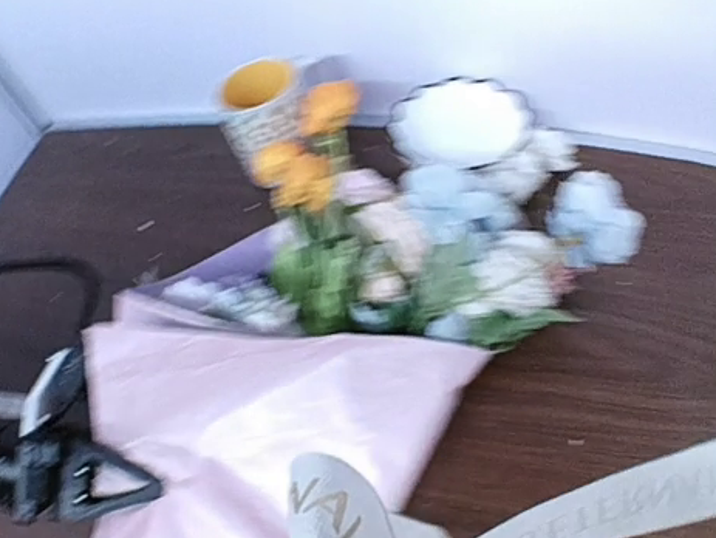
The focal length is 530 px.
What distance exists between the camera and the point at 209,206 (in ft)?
1.92

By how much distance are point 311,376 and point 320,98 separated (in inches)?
9.33

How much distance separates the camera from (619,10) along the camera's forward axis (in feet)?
1.37

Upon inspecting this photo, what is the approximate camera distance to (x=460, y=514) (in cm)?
35.5

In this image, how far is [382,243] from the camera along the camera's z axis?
39.2 centimetres

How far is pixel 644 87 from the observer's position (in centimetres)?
47.5

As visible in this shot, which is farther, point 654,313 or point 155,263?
point 155,263

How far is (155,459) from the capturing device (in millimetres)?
342

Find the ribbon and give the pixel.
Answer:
(596, 520)

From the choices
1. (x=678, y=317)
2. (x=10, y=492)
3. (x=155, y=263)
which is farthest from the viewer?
(x=155, y=263)

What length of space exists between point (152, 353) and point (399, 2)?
1.356ft

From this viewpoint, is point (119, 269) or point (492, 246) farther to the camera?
point (119, 269)

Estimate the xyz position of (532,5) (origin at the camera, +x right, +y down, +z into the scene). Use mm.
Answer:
(173, -256, 450)

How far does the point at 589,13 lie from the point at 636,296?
27.0 centimetres

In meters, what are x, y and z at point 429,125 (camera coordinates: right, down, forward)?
(0.074, -0.147, 0.526)

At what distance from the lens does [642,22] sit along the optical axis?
417 millimetres

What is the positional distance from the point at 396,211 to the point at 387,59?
0.823 ft

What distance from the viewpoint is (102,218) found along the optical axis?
0.62m
